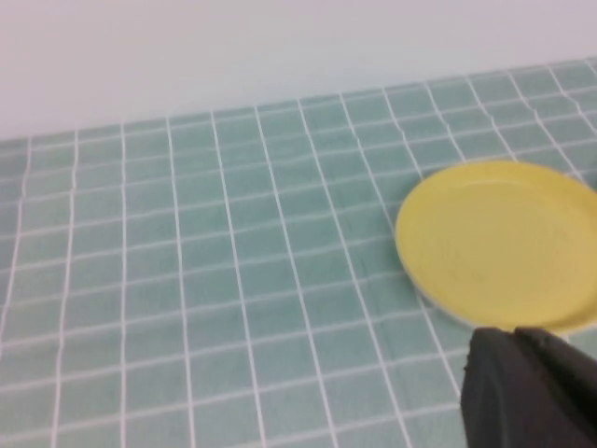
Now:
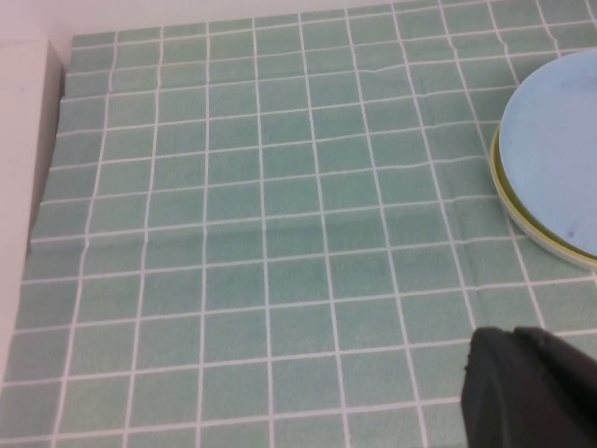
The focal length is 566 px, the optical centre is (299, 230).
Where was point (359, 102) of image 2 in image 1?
[273, 191]
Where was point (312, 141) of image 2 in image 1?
[229, 232]
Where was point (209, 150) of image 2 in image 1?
[126, 248]
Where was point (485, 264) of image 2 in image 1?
[400, 339]
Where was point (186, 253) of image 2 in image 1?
[104, 355]
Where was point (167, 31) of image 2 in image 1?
[82, 134]
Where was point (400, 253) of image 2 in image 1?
[320, 335]
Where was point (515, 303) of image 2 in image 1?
[431, 375]
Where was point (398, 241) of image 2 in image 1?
[318, 323]
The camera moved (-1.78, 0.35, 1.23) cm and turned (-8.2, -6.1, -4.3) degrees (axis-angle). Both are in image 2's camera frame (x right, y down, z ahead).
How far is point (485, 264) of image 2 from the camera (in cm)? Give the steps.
In image 1: (400, 339)
Lens distortion: small
Corrected for the turn = (400, 339) rotated by (8.2, 6.1, 4.3) degrees = (456, 268)
Parallax in x = 456 - 485 = -29 px
Pixels from centre = 456 - 299 = 157 px
Depth = (focal length * move right - pixels from centre * move ahead) / parallax = (566 * (-1.78) - 157 * 1.23) / (-29) = (-1007.48 - 193.11) / (-29) = -1200.59 / (-29) = 41.4 cm
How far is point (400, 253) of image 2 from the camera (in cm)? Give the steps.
In image 1: (320, 335)
Lens distortion: small
Corrected for the turn = (320, 335) rotated by (8.2, 6.1, 4.3) degrees = (375, 257)
Parallax in x = 375 - 400 = -25 px
Pixels from centre = 375 - 299 = 76 px
Depth = (focal length * move right - pixels from centre * move ahead) / parallax = (566 * (-1.78) - 76 * 1.23) / (-25) = (-1007.48 - 93.48) / (-25) = -1100.96 / (-25) = 44.0 cm
